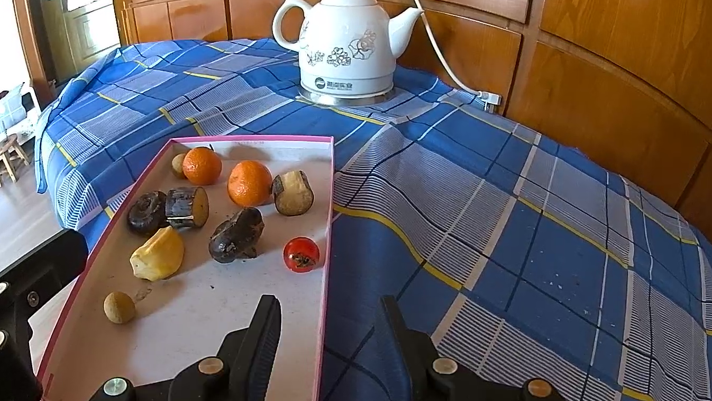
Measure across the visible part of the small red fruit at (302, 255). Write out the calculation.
Real span ≈ 2.5 cm
Opposite edges: (302, 237), (302, 272)
Span in the image = 272 − 237 = 35 px
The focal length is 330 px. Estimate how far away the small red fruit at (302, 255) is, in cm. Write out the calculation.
Depth = focal length × real span ÷ span in the image = 330 × 2.5 ÷ 35 = 23.6 cm
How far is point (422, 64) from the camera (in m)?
0.546
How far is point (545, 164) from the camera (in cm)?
37.1
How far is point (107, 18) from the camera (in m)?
2.787
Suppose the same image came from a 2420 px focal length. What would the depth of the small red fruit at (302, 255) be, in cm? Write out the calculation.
Depth = focal length × real span ÷ span in the image = 2420 × 2.5 ÷ 35 = 172.9 cm
